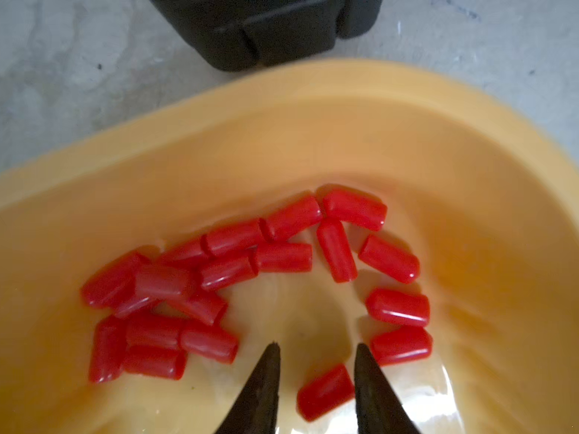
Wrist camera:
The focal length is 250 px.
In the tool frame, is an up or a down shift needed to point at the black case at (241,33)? up
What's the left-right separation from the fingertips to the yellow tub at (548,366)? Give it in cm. 4.9 centimetres right
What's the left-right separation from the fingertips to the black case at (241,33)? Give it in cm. 2.5 centimetres left
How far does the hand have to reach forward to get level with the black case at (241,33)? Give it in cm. 3.3 centimetres
